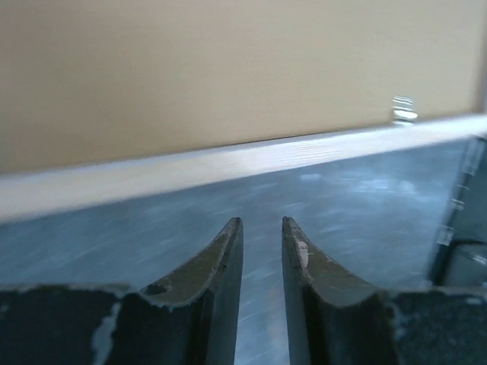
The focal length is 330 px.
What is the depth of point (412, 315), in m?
0.032
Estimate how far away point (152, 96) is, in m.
0.160
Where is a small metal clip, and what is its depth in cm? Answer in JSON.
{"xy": [404, 114], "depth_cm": 23.4}
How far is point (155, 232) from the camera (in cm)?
18.0
